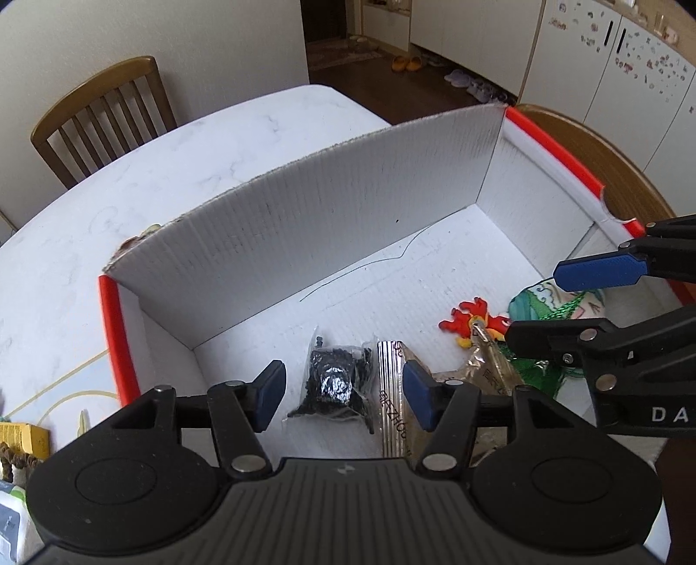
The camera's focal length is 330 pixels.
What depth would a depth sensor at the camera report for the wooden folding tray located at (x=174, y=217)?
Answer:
This photo doesn't show any wooden folding tray.
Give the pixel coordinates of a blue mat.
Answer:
I can't tell, because I don't see any blue mat.
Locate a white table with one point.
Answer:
(x=196, y=152)
